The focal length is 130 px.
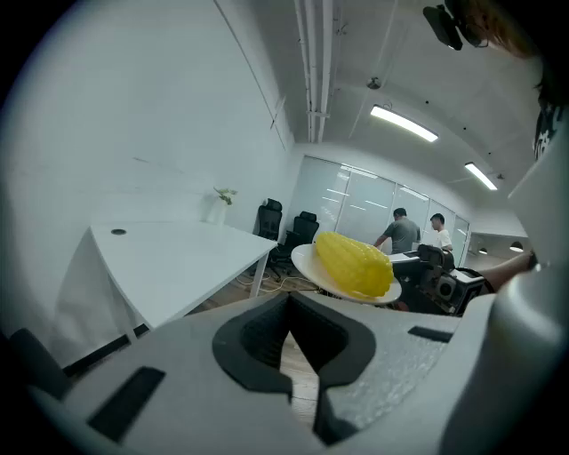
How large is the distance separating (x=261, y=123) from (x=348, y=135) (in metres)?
2.398

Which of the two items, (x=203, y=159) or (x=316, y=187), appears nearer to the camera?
(x=203, y=159)

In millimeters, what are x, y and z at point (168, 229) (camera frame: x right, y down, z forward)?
(-634, 14, 585)

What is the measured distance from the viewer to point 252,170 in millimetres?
1538

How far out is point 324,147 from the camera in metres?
2.797

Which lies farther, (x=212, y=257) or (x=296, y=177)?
(x=296, y=177)

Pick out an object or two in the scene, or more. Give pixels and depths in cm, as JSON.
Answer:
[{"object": "corn", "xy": [352, 263], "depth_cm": 13.0}, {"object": "table", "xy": [170, 257], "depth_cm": 37.2}]

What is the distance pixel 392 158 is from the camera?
2.549 meters

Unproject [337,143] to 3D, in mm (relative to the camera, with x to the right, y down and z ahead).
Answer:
(1181, -1960, 2742)

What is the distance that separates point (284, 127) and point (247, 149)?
1.187 m

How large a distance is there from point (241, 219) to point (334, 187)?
2155 millimetres

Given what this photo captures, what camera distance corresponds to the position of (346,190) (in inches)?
109.81

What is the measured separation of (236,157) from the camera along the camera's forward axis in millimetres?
1176

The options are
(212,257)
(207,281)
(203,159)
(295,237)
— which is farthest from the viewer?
(295,237)

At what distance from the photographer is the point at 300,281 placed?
87.90 inches

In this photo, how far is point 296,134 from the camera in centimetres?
284.3

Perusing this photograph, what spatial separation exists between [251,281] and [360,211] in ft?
8.516

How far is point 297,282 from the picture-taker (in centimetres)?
218.5
